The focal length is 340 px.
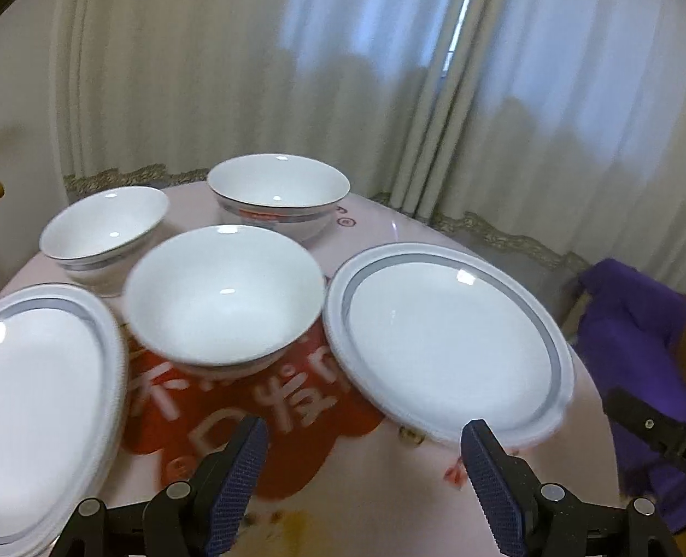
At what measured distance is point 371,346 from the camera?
248 mm

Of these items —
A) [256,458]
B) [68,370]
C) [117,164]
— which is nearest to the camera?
[256,458]

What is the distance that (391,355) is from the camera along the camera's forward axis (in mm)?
244

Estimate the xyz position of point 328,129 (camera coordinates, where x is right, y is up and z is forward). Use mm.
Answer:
(-45, 440, 930)

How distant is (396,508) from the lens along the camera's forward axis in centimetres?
15.4

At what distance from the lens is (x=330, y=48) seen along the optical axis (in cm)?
77.9

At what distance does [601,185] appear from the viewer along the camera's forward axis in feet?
2.74

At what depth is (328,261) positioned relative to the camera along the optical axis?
1.066ft

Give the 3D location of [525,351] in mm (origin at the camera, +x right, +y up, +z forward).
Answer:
(158, -59, 258)

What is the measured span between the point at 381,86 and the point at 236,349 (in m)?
0.86

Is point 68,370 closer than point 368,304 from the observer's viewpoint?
Yes

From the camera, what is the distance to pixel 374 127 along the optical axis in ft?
2.97

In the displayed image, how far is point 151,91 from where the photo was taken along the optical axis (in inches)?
34.46

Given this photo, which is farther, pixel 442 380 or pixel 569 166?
pixel 569 166

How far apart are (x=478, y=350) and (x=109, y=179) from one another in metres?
1.43

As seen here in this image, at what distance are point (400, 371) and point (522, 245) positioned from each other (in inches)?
39.96

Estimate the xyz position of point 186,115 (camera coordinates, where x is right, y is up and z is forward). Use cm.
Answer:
(-50.5, 54.8, 93.4)

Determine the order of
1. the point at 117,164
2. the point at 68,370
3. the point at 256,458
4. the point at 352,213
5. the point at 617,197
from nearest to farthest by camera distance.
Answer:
the point at 256,458, the point at 68,370, the point at 352,213, the point at 617,197, the point at 117,164

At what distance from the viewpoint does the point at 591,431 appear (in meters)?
0.22

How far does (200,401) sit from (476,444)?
6.60 inches

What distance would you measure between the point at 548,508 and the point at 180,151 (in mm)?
1241

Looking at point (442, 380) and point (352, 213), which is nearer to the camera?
point (442, 380)

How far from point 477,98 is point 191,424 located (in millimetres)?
973
